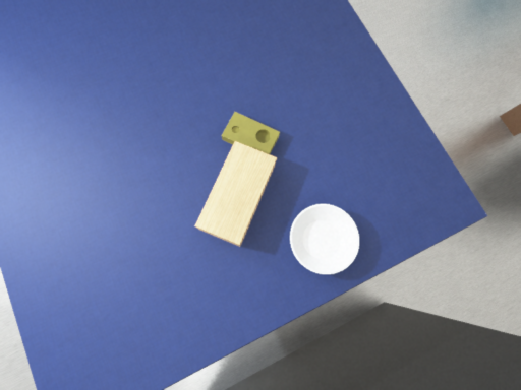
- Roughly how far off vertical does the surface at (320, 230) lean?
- Roughly 90 deg.
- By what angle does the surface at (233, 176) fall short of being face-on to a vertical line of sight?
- Roughly 0 deg.
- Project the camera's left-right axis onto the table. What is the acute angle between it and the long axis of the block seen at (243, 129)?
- Roughly 26 deg.
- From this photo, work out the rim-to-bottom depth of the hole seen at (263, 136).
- Roughly 13 millimetres.
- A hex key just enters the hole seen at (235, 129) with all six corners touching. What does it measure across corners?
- Roughly 15 millimetres.
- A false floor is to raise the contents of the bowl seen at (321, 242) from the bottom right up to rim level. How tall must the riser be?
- Roughly 23 millimetres.
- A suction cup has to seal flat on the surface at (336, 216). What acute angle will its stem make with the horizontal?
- Roughly 46 deg.
